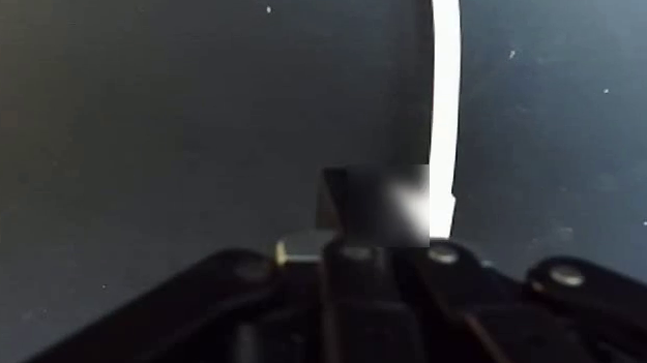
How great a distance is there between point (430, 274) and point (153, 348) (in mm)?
49

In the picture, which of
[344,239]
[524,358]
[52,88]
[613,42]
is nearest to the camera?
[524,358]

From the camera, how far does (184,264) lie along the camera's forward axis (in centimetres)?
33.8

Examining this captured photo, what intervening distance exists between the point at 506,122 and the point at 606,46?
46 mm

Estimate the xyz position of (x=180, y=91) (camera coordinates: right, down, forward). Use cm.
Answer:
(-6.2, -3.9, 32.5)

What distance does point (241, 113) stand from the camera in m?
0.323

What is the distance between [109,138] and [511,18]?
0.580 feet

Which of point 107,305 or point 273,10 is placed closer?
point 273,10

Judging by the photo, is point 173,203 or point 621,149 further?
point 173,203

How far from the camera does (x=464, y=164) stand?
317mm

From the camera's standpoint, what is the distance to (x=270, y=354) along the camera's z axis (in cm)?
12.4

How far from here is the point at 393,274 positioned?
5.07 inches

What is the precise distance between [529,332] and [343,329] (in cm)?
2.4

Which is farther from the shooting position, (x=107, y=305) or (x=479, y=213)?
(x=107, y=305)

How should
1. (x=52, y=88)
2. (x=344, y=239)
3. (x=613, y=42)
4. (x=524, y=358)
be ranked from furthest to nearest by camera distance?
(x=52, y=88), (x=613, y=42), (x=344, y=239), (x=524, y=358)

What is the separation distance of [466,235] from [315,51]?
97mm

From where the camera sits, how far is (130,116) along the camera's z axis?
0.330 meters

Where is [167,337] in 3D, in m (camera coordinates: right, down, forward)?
(-0.021, 0.021, 0.102)

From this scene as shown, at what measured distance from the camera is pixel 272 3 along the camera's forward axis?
314 millimetres

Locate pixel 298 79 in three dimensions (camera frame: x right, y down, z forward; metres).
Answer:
(-0.011, -0.043, 0.318)

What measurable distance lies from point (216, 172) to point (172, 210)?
2.8 centimetres

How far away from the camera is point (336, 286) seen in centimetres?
12.0

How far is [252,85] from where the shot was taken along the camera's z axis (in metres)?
0.321
